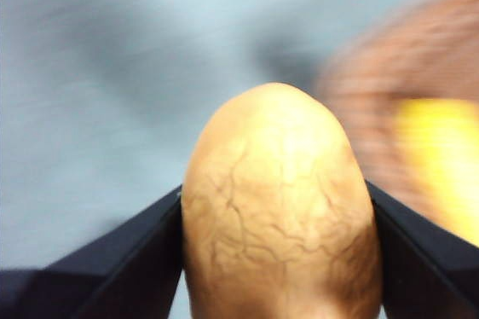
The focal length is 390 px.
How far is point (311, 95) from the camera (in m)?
0.355
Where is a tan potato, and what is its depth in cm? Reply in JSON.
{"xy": [281, 244], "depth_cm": 10.8}
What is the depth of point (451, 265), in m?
0.102
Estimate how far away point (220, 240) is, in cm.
11.6
